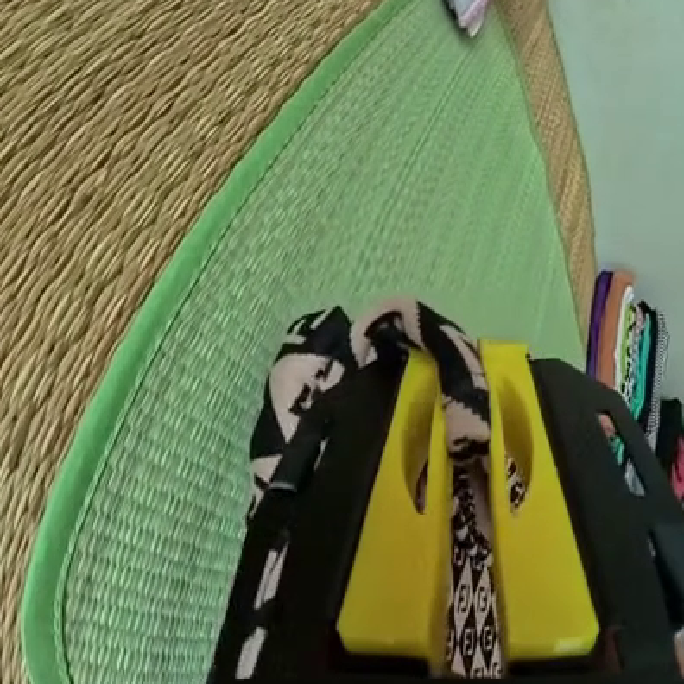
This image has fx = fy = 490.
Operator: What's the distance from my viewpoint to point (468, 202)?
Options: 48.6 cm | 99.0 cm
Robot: 48.6 cm
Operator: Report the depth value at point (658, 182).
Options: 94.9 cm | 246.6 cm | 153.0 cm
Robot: 94.9 cm
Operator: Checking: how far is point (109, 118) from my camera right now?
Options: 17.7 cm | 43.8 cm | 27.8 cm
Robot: 17.7 cm
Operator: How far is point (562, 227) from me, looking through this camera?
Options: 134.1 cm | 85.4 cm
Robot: 85.4 cm
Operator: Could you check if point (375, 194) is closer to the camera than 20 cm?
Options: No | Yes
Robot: No
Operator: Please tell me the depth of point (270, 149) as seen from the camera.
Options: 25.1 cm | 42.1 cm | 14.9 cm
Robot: 25.1 cm
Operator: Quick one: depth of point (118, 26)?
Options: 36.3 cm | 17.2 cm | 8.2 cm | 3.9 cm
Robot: 17.2 cm
